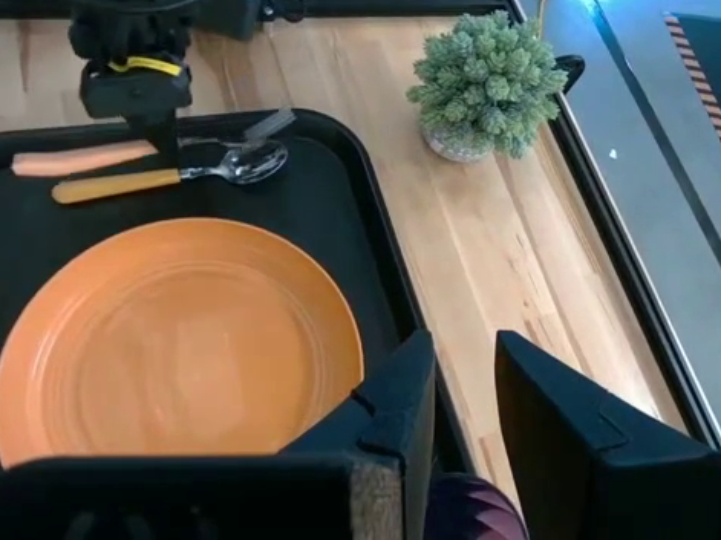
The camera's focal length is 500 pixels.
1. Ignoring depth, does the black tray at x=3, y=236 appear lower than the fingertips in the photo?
No.
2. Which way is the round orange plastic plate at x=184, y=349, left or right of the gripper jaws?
left
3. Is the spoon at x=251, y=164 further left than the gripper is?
Yes.
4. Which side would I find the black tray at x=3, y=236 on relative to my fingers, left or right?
left
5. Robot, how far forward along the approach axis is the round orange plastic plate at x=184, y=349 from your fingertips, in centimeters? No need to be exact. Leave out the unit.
25
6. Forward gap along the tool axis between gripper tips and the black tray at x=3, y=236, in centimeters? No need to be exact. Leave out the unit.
28
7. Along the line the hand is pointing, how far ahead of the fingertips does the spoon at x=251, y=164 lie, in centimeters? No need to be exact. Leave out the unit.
38
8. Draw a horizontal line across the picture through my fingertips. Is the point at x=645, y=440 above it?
No.
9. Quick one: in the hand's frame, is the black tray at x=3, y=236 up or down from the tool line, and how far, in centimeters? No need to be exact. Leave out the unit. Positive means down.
6
